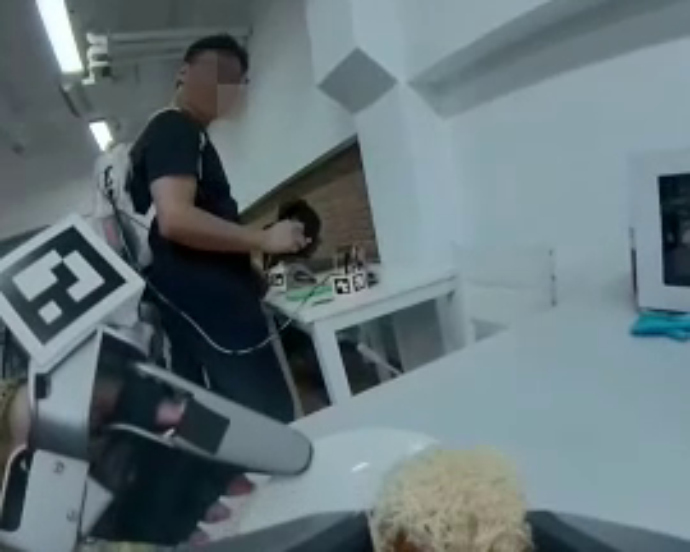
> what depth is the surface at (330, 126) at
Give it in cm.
219.3 cm
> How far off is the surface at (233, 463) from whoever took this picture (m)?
0.190 m
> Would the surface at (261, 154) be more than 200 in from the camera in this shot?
no
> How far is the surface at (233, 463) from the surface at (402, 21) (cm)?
160.2 cm
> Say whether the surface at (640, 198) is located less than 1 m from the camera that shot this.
yes
